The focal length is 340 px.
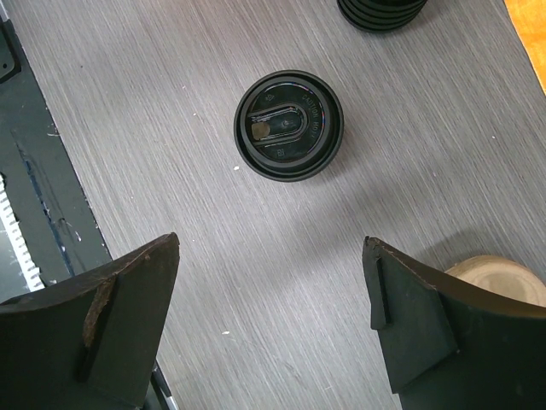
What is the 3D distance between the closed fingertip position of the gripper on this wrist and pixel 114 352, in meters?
0.074

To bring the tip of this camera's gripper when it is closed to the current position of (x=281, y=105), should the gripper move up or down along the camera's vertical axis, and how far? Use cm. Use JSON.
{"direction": "up", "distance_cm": 9.4}

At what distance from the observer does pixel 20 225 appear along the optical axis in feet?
1.405

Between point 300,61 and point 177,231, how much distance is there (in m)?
0.235

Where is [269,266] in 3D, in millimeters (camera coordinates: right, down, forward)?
(-6, 67, 368)

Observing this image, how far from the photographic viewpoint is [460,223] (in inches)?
12.95

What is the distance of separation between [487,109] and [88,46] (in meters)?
0.460

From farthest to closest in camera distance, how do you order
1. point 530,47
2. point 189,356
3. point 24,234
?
1. point 24,234
2. point 189,356
3. point 530,47

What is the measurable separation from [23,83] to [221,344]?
16.37 inches

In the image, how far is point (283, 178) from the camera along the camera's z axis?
0.873 feet

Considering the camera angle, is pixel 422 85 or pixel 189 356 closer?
pixel 422 85

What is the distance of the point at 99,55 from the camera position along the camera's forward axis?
407 millimetres

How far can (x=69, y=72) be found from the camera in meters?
0.416

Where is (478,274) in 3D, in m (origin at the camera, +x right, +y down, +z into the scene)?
(0.164, 0.056, 0.267)

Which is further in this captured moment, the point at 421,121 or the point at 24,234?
the point at 24,234

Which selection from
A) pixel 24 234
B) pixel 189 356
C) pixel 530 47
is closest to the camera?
pixel 530 47

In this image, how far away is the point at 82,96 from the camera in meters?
0.413

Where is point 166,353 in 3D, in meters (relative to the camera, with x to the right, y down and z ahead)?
(-0.127, 0.176, 0.393)

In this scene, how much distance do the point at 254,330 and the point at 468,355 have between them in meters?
0.329

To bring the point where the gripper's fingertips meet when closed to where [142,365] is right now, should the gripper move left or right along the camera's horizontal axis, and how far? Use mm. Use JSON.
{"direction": "left", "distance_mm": 41}

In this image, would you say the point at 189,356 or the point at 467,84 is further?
the point at 189,356

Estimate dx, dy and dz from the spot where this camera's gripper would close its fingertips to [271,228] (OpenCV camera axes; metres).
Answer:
(0.000, 0.008, 0.217)

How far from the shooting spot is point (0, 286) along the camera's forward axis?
1.434 feet

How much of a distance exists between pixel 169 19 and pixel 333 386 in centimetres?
45.3

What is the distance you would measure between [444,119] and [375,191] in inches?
3.87

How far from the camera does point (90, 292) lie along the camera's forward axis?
0.082m

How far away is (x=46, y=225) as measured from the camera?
0.421 meters
